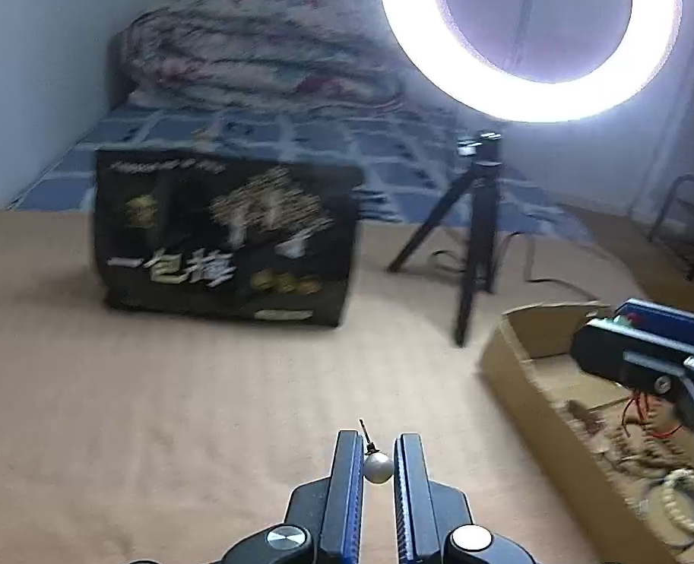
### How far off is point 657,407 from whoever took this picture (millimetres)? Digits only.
370

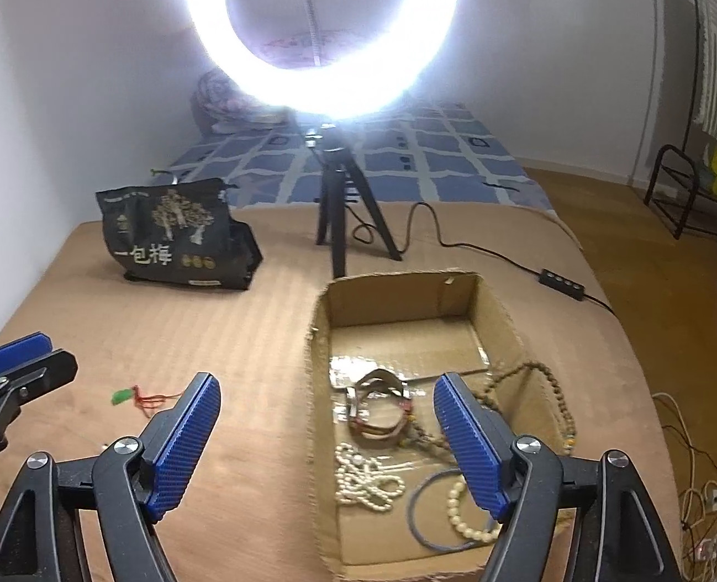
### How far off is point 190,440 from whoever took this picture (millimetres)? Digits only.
82

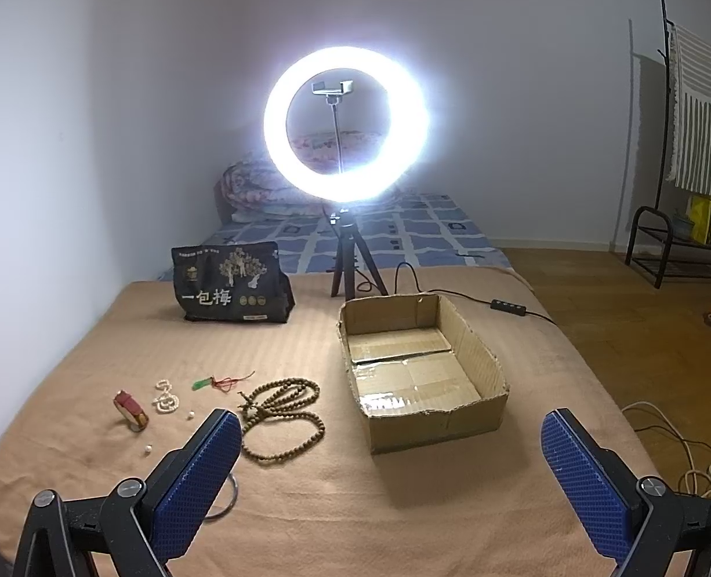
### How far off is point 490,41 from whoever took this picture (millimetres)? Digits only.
1405

